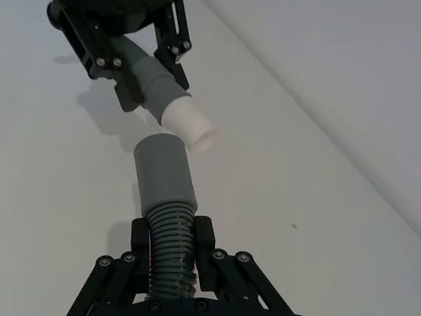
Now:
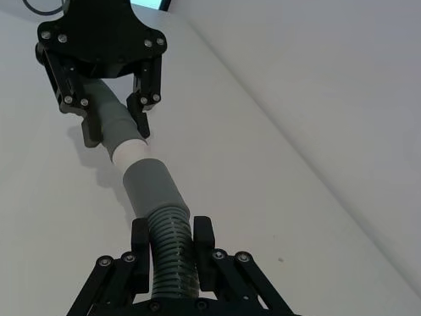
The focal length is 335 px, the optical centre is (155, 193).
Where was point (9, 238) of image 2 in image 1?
[0, 223]
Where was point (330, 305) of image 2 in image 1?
[348, 274]
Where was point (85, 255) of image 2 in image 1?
[85, 237]
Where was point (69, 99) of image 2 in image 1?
moved
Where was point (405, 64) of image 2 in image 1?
out of view
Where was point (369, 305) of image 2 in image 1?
[388, 272]
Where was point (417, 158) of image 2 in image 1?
out of view
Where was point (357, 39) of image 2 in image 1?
out of view
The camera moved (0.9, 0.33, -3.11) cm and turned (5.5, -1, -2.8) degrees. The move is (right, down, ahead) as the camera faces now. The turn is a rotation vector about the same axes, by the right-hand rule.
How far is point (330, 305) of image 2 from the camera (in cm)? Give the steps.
In image 1: (348, 274)
Lens distortion: small
Without the rotation = (348, 274) rotated by (-5.5, 1, 2.8) degrees = (357, 320)
Shift in x = 357 − 330 = 27 px
Pixels from centre = 357 − 155 = 202 px
Depth = (focal length × move right − pixels from centre × move ahead) / shift = (335 × 0.9 − 202 × (-3.11)) / 27 = (301.5 − (-628.22)) / 27 = 929.72 / 27 = 34.4 cm
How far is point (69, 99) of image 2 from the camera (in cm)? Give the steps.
In image 1: it moved, so can't triangulate
Estimated depth ≈ 22.0 cm
